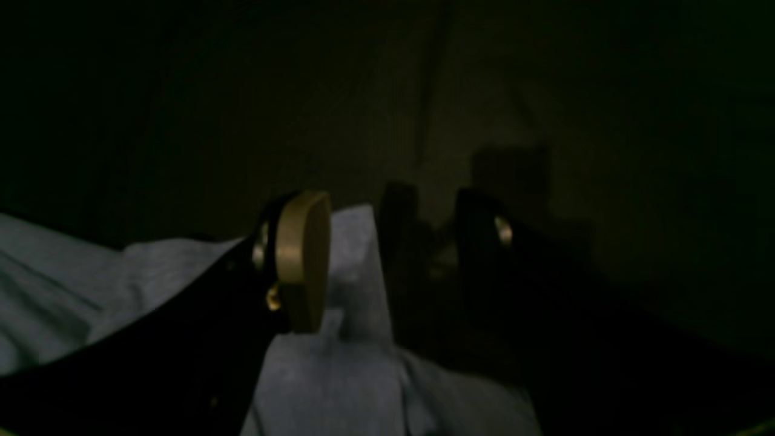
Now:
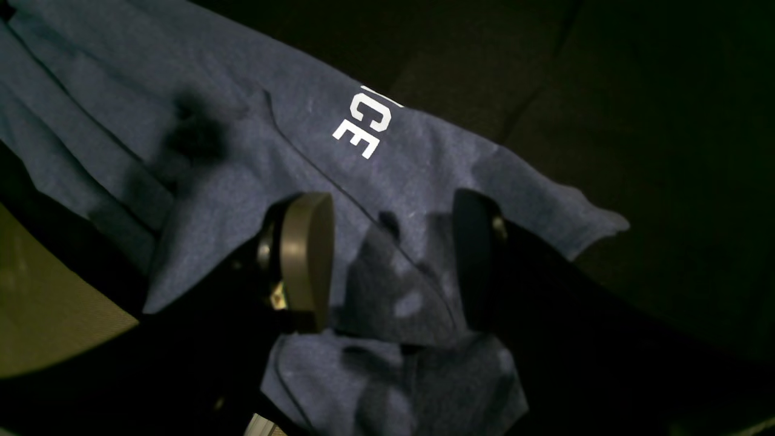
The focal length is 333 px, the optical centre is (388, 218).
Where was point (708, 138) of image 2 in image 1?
[683, 212]
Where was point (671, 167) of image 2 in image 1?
[633, 276]
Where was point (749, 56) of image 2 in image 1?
[725, 55]
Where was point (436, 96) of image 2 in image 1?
hidden
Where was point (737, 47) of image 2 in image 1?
[702, 46]
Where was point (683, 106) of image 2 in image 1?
[633, 170]
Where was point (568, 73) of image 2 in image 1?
[448, 168]
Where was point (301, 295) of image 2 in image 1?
on the gripper
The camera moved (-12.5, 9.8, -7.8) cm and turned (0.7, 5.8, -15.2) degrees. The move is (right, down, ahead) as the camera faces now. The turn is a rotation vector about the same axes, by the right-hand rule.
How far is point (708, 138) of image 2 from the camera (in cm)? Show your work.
Match in image 1: (683, 212)
Lens distortion: small
With the camera's turn undone = (683, 212) rotated by (-0.7, -5.8, 15.2) degrees = (620, 284)
Parallax in y = 284 - 138 = 146 px
Pixels from centre = 284 - 218 = 66 px
Depth = (focal length * move down - pixels from centre * move ahead) / parallax = (333 * 9.8 - 66 * (-7.8)) / 146 = (3263.4 - (-514.8)) / 146 = 3778.2 / 146 = 25.9 cm
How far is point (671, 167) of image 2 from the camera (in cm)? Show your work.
Match in image 1: (633, 276)
Lens distortion: small
With the camera's turn undone = (633, 276) rotated by (-0.7, -5.8, 15.2) degrees = (563, 331)
Parallax in y = 331 - 167 = 164 px
Pixels from centre = 331 - 218 = 113 px
Depth = (focal length * move down - pixels from centre * move ahead) / parallax = (333 * 9.8 - 113 * (-7.8)) / 164 = (3263.4 - (-881.4)) / 164 = 4144.8 / 164 = 25.3 cm
